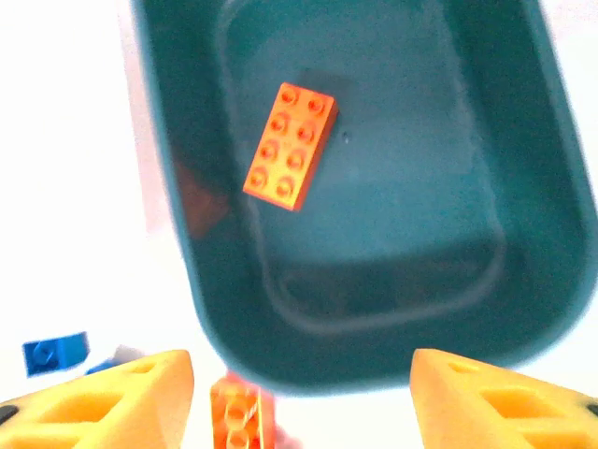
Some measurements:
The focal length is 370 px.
From where the picture was taken, the surface at (64, 41) is about 25.8 centimeters away.
The image puts the surface at (550, 418) at a depth of 6.1 centimeters.
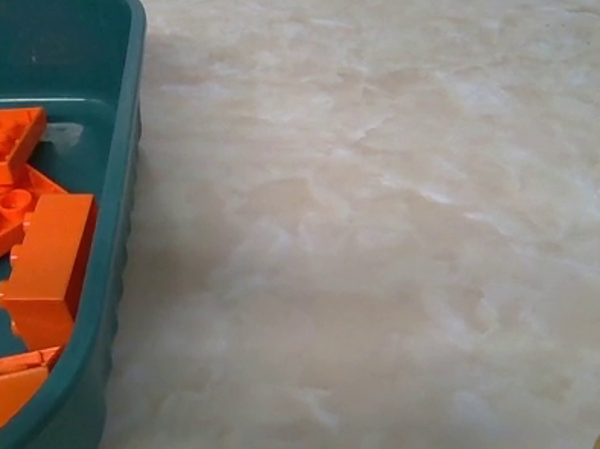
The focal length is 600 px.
From where the picture was taken, the surface at (70, 207) is about 21.1 centimeters away.
The image puts the surface at (599, 67) at a depth of 36.7 centimeters.
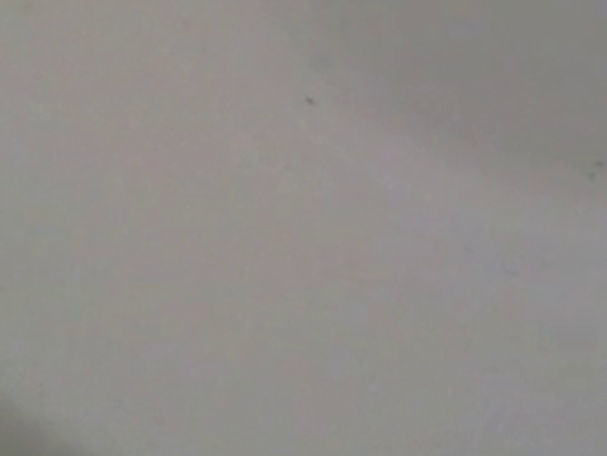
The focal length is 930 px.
From where the picture was taken, the surface at (433, 15) is about 9.8 centimeters away.
The image puts the surface at (390, 17) at a depth of 9.8 centimeters.
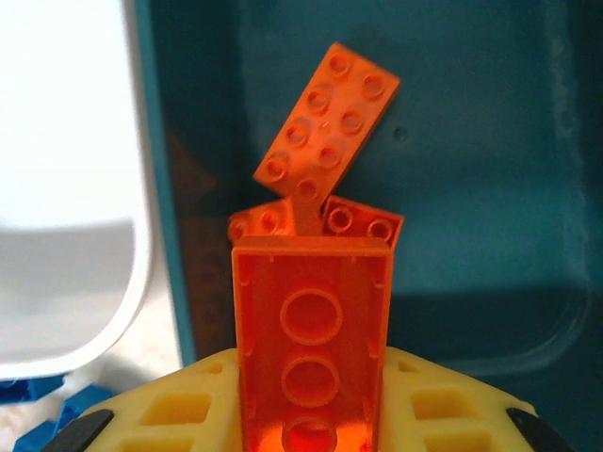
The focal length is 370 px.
From where the picture was taken, the surface at (199, 147) is about 13.8 centimeters away.
The image puts the surface at (449, 347) at a depth of 16.6 centimeters.
